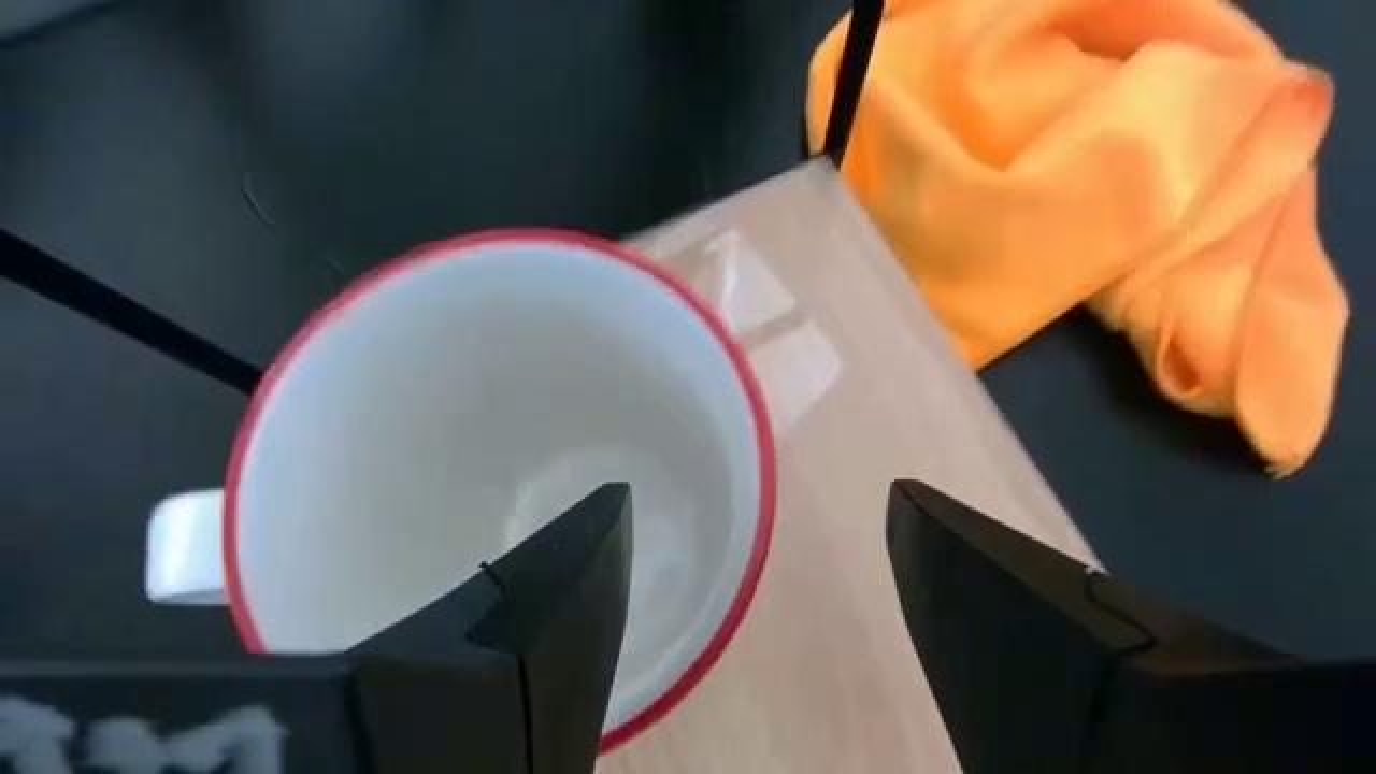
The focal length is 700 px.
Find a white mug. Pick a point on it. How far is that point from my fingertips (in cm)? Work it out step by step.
Where the fingertips would meet: at (758, 509), depth ≈ 10.9 cm
White mug: at (519, 373), depth ≈ 13.9 cm
Forward = object depth − fingertip depth = 13.9 − 10.9 = 3.0 cm
Right of the fingertips ≈ -4.5 cm
Down from the fingertips ≈ -2.2 cm
Total distance = √(forward² + right² + down²) = √(3.0² + (-4.5)² + (-2.2)²) = 5.8 cm
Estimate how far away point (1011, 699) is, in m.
0.072
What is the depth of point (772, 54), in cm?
31.9
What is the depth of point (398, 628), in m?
0.062
